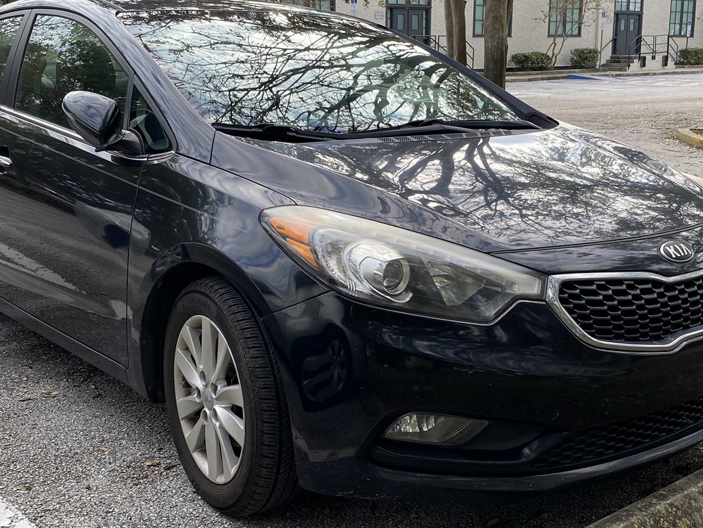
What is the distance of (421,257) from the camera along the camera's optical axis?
2.58m

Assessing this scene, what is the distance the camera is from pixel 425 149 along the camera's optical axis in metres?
3.31

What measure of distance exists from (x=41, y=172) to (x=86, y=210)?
1.33 ft

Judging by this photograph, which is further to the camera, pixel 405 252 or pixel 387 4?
pixel 387 4

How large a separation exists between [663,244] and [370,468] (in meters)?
1.07

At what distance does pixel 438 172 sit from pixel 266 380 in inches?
34.9

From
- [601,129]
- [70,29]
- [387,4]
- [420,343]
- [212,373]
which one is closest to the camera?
[420,343]

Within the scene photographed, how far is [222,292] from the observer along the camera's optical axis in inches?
111

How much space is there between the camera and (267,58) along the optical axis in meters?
3.69

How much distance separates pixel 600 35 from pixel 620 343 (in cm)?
4175

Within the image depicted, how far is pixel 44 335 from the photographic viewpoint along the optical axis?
387 cm

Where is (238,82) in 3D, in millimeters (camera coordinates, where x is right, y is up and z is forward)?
(-404, 652, 3480)

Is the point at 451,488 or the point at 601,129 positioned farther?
the point at 601,129

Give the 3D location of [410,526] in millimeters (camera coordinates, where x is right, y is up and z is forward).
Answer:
(185, -822, 3029)

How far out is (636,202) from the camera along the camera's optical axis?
306cm

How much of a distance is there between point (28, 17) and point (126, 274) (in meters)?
1.67

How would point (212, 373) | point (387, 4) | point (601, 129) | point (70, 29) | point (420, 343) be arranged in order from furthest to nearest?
point (387, 4) > point (601, 129) > point (70, 29) > point (212, 373) > point (420, 343)

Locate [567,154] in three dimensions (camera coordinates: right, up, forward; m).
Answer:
(0.78, 0.40, 3.50)

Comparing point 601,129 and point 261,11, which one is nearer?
point 261,11

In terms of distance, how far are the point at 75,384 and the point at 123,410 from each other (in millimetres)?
402

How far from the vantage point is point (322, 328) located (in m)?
2.55

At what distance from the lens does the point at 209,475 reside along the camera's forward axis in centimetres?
305

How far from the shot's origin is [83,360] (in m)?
4.02
